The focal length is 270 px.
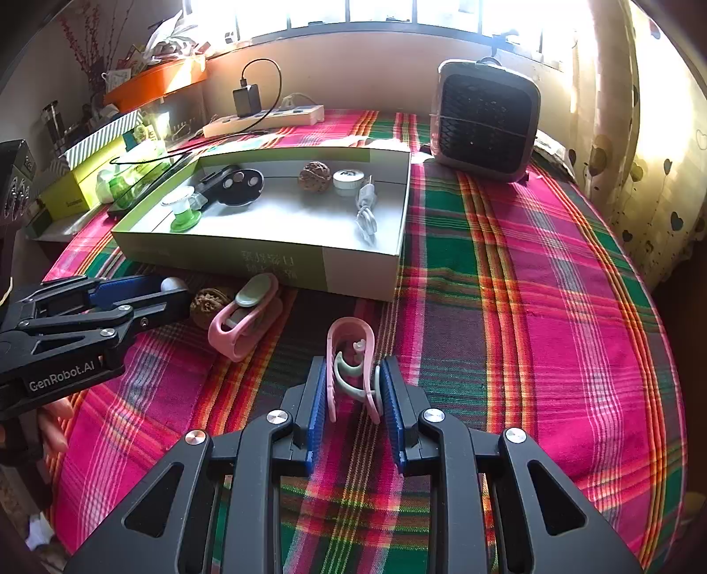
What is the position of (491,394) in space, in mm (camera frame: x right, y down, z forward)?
(70, 49, 117)

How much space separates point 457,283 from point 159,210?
0.280 m

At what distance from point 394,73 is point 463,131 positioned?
14.03 inches

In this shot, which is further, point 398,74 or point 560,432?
point 398,74

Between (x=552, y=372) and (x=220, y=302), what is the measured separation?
0.619ft

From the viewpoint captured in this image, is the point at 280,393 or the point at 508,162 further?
the point at 508,162

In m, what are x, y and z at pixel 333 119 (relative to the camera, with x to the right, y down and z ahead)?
(-0.033, -0.329, 0.430)

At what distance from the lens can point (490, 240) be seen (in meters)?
0.190

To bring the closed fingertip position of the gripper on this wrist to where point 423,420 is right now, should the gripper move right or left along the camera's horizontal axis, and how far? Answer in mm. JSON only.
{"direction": "right", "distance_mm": 21}

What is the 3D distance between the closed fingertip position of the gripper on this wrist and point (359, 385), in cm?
1.6

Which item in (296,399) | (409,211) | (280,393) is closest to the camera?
(296,399)

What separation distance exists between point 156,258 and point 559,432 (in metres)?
0.293

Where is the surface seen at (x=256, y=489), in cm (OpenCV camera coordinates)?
(-2.2, 4.5, 4.9)

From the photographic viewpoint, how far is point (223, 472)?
62 millimetres

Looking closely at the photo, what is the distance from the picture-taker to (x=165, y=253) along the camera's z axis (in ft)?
0.544

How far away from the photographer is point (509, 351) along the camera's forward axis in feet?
0.430

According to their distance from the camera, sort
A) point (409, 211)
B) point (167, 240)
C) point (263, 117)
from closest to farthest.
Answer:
point (167, 240)
point (409, 211)
point (263, 117)

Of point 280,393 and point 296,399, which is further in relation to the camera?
point 280,393

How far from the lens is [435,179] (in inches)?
10.03

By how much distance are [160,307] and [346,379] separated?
10.5 cm

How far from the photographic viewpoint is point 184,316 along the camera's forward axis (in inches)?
5.52

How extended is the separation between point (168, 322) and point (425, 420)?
5.33 inches

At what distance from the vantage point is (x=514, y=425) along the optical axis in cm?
10.5

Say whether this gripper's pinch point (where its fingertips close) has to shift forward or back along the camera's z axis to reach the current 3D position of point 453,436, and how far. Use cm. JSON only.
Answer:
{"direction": "back", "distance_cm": 6.2}

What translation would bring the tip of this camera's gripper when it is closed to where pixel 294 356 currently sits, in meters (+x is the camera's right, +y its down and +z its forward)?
(-0.030, -0.005, 0.007)

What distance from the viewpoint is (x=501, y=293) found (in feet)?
0.516

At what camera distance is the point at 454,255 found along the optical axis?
179 millimetres
